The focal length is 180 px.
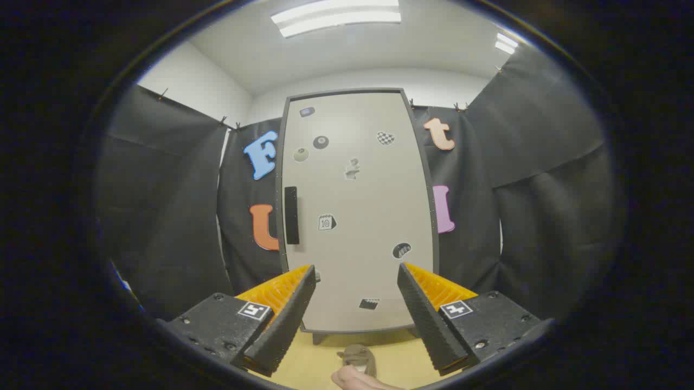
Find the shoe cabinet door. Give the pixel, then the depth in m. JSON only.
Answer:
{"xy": [358, 216], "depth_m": 0.417}

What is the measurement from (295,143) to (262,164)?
710mm

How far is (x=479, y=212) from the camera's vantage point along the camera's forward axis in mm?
920

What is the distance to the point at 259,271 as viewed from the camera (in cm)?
89.3

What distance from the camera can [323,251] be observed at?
415 mm

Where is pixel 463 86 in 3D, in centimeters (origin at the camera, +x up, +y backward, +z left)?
(155.1, -134.5, -137.2)

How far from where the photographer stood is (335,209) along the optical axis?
424mm

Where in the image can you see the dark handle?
(291, 215)

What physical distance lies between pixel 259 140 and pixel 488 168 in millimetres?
1548

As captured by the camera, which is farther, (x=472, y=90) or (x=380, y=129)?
(x=472, y=90)

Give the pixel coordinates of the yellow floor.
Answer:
[401, 352]

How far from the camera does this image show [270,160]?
101.6 cm

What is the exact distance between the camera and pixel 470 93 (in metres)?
1.319

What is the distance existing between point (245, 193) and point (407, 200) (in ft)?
3.347

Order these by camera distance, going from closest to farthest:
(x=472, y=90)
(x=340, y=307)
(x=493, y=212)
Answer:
1. (x=340, y=307)
2. (x=493, y=212)
3. (x=472, y=90)

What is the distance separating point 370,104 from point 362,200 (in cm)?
33.4

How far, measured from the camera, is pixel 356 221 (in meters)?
0.416

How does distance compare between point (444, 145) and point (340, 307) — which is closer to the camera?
point (340, 307)

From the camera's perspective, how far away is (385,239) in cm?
40.3

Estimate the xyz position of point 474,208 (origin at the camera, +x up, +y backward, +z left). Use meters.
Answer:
(-0.085, -0.935, -0.802)
